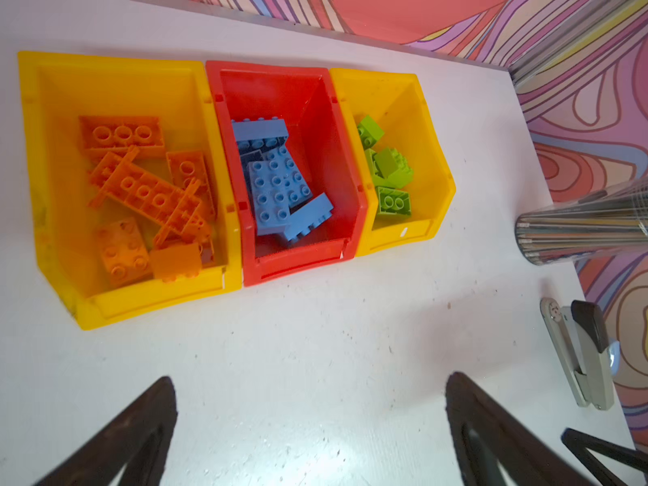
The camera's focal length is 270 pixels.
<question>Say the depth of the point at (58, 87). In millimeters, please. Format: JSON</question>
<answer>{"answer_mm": 187}</answer>
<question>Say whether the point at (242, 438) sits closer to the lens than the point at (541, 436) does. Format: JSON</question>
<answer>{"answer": true}</answer>
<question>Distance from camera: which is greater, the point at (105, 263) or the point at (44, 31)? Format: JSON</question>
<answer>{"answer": "point at (44, 31)"}</answer>
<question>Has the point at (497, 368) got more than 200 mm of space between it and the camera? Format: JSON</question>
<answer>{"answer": true}</answer>
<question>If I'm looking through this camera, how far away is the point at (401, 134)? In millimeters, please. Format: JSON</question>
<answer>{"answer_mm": 354}</answer>
